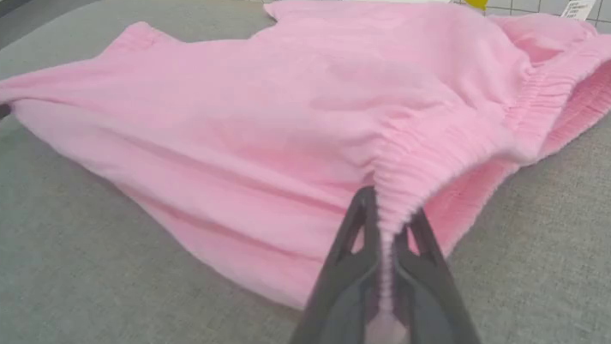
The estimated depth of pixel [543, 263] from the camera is 14.8 cm.
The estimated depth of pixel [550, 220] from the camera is 15.8 cm.
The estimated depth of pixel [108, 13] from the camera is 44.6 cm.
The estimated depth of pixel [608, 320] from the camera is 13.0 cm.
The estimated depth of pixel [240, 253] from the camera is 16.0 cm.
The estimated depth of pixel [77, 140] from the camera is 22.9 cm.
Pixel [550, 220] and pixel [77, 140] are 22.6 cm apart.
